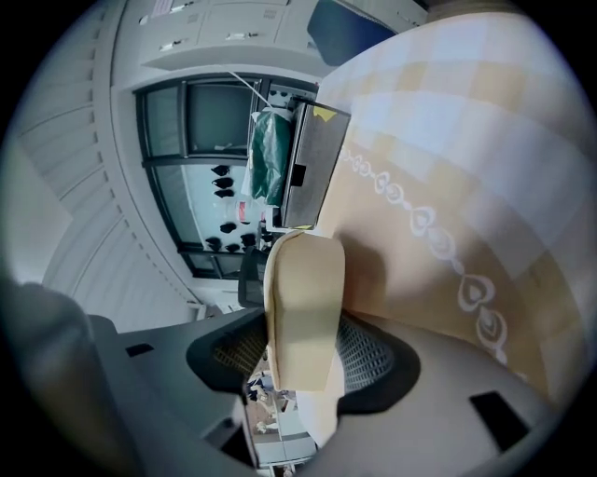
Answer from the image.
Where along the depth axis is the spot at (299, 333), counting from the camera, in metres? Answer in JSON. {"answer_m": 0.101}
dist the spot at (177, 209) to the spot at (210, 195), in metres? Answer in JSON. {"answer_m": 0.995}
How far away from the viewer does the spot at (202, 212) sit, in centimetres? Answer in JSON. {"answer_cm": 240.8}
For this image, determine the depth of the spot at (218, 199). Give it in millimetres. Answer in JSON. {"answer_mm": 2286}
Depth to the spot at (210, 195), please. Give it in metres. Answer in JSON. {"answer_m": 2.192}
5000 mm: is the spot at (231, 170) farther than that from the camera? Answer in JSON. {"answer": false}
